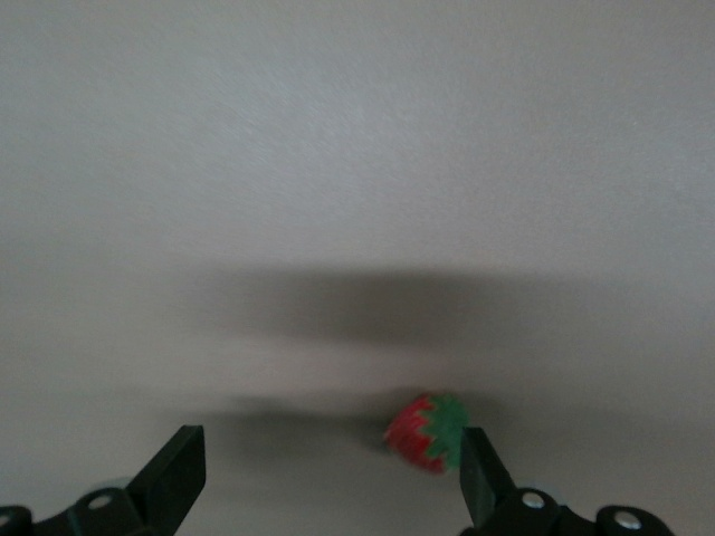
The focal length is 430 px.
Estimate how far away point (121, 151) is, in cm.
17.6
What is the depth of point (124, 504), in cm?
10.3
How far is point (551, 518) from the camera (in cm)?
9.8
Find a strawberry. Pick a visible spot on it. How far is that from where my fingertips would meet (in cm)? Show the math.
Where the fingertips would meet: pixel (333, 436), depth ≈ 16.4 cm
Strawberry: pixel (422, 434), depth ≈ 17.5 cm
Forward = object depth - fingertip depth = 17.5 - 16.4 = 1.1 cm
Right of the fingertips ≈ 3.5 cm
Down from the fingertips ≈ 0.4 cm
Distance = √(forward² + right² + down²) = √(1.1² + 3.5² + 0.4²) = 3.7 cm
